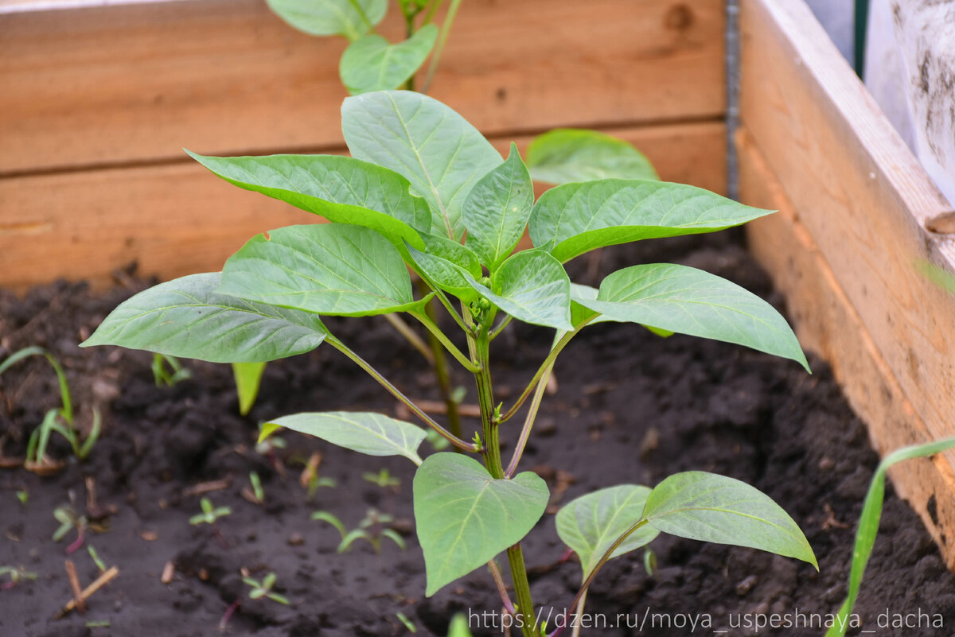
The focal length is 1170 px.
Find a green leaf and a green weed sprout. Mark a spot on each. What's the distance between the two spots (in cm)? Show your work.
Green leaf: pixel (207, 324), depth ≈ 45.0 cm
Green weed sprout: pixel (363, 530), depth ≈ 62.9 cm
Offset in the image plane ≈ 11.9 cm
Depth offset = 62.9 − 45.0 = 17.9 cm
Total distance = √(offset in the image plane² + depth offset²) = √(11.9² + 17.9²) = 21.5 cm
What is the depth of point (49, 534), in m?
0.62
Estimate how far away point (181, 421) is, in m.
0.66
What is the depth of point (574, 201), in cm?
45.9
